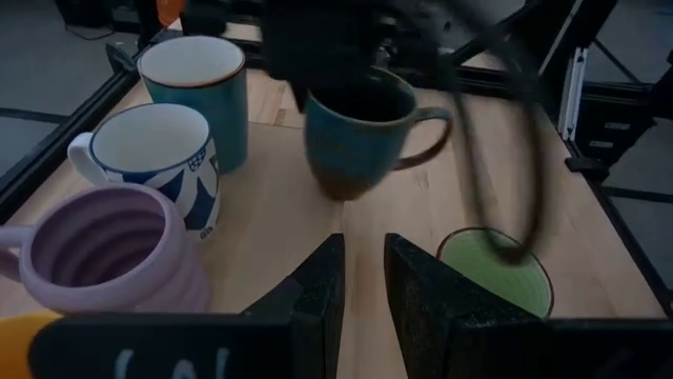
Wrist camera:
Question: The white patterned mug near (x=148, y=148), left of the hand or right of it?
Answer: left

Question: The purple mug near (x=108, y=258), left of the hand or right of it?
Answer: left

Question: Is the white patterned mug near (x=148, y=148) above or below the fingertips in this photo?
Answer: above

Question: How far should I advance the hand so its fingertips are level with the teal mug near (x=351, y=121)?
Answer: 6.8 in

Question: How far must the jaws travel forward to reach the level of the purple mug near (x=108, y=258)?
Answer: 4.4 in

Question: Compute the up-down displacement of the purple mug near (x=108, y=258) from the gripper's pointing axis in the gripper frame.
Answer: down 2.7 in

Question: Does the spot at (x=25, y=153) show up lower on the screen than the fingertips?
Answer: no

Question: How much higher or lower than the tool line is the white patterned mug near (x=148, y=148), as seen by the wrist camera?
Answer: up 0.1 in

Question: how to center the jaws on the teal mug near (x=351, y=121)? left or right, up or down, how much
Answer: left 0.0 in, then up 0.7 in

